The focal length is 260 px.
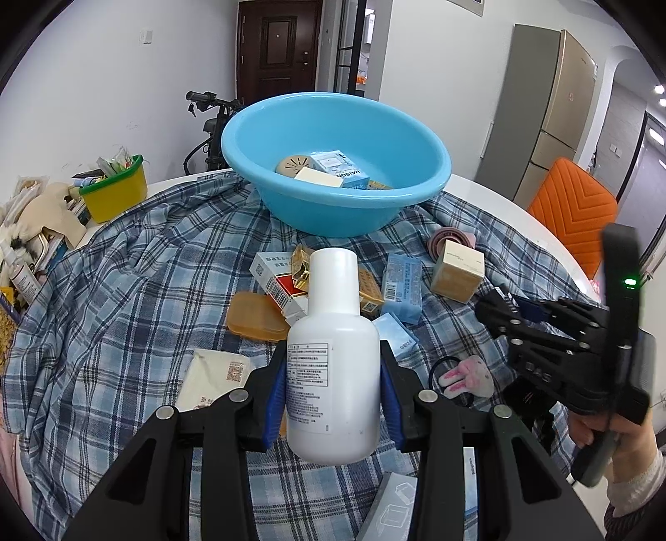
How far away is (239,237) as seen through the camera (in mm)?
316

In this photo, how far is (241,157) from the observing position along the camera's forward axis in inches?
9.58

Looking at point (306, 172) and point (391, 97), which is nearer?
point (306, 172)

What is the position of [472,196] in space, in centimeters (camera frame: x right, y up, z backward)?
(34.6, 20.8, -54.0)

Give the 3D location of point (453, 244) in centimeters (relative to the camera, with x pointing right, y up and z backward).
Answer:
(14.5, 4.3, -28.0)

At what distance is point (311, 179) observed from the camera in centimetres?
32.4

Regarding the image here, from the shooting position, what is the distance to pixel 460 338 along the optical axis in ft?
0.824

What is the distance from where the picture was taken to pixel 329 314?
10.5 cm

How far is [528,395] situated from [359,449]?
0.151m

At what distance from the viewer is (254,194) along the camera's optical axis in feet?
1.293

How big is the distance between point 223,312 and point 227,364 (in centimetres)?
7.8

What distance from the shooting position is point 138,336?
206mm

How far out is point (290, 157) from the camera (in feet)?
1.368

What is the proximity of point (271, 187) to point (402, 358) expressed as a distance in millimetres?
204

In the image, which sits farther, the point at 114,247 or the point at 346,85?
the point at 346,85

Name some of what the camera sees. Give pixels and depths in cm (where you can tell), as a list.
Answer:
- orange case (254, 316): 23.2 cm
- white plastic bottle (333, 358): 9.3 cm
- flat grey pack (391, 512)
- blue basin (336, 214): 28.3 cm
- orange chair (574, 212)
- pink bunny hair tie (466, 375)

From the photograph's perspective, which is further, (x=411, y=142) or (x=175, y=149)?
(x=175, y=149)
